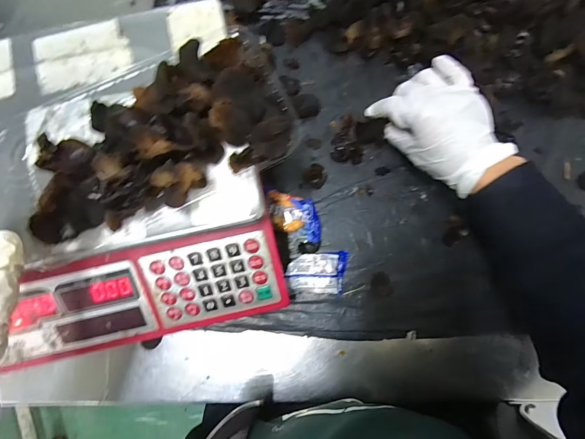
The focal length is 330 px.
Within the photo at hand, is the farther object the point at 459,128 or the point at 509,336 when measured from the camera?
the point at 509,336

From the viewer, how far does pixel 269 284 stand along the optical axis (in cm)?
33.1

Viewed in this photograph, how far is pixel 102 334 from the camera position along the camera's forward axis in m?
0.33

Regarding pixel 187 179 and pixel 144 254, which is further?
pixel 144 254

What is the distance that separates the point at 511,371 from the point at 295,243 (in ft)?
0.89

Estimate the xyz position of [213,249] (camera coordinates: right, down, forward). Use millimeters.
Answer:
(-75, 28, 316)

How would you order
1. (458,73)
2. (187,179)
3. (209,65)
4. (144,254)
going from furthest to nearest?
(458,73) > (144,254) > (209,65) > (187,179)

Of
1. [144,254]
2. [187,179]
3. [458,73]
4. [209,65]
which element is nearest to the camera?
[187,179]

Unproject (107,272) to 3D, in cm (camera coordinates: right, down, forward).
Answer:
(-17.2, 4.9, 31.1)

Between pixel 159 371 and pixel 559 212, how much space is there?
0.43 m

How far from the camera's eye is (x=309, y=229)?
37.5cm

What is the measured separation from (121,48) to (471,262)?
0.42 metres

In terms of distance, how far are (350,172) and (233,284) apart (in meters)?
0.19

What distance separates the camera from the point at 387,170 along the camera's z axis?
39.6cm

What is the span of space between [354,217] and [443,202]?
103 mm

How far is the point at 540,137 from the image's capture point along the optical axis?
0.40m

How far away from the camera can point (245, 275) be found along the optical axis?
12.85 inches

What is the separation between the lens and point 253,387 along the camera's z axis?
366 millimetres

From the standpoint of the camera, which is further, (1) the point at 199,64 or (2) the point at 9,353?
(2) the point at 9,353

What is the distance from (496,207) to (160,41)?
371 millimetres

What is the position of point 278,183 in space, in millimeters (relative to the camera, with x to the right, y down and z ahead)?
(-17, -43, 397)

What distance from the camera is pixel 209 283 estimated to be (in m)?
0.32

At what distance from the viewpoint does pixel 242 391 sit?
36.8 cm
